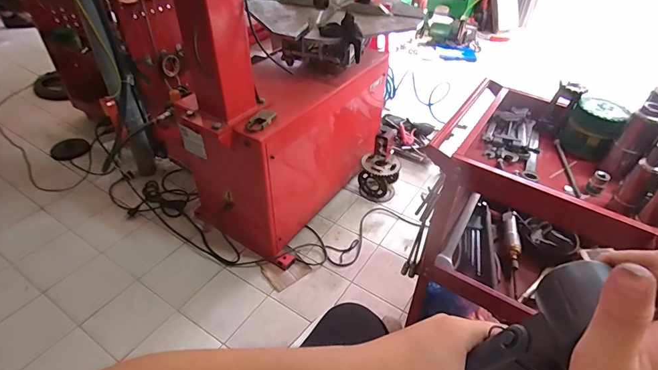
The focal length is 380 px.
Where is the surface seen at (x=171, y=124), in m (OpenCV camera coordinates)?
(-0.581, -0.223, 1.426)

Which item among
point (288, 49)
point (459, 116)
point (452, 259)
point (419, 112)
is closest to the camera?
point (459, 116)

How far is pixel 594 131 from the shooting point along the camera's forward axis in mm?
753

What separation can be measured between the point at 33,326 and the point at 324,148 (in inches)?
51.44

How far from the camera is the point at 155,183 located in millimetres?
1709

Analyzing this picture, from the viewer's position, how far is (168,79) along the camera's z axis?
1720 mm

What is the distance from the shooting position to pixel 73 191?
1.654m

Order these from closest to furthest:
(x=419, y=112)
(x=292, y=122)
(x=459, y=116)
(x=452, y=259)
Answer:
(x=459, y=116) < (x=452, y=259) < (x=292, y=122) < (x=419, y=112)

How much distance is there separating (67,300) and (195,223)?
0.477m

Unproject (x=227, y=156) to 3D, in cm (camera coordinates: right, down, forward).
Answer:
(-31.6, -8.7, 119.3)

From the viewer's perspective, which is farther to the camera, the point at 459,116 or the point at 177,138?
the point at 177,138

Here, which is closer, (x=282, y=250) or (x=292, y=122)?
(x=292, y=122)

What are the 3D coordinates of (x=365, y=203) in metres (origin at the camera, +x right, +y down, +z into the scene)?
(0.159, 0.079, 1.651)

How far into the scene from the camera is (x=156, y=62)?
1703 mm

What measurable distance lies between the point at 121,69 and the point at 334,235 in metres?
1.069

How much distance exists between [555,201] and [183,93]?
1190 millimetres

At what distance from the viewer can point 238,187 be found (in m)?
1.261

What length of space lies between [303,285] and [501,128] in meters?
0.827

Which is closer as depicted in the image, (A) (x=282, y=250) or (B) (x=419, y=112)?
(A) (x=282, y=250)

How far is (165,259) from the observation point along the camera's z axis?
4.607 feet

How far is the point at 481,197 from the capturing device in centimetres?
104.1

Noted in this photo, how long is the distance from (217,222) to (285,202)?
271 mm

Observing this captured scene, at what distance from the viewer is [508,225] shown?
102.7 cm
